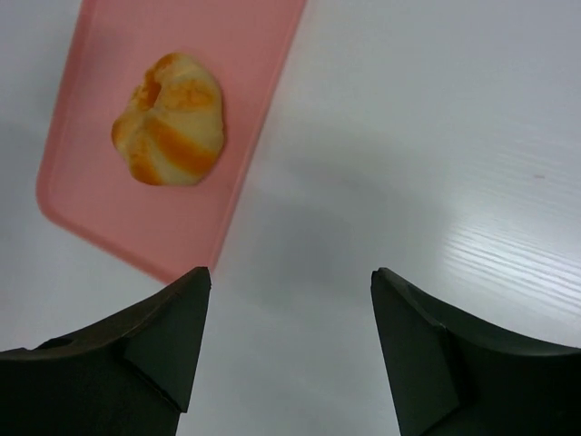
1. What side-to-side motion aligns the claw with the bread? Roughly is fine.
left by 4 inches
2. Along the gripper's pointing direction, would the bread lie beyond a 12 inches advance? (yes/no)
no
